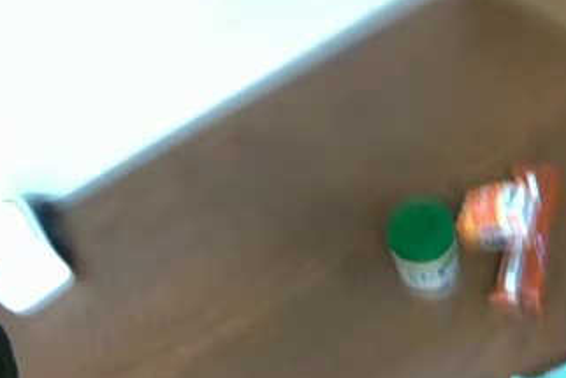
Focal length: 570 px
The breadth of the green lid is about 63 millimeters.
The range from the camera to the green lid is 560 millimeters.
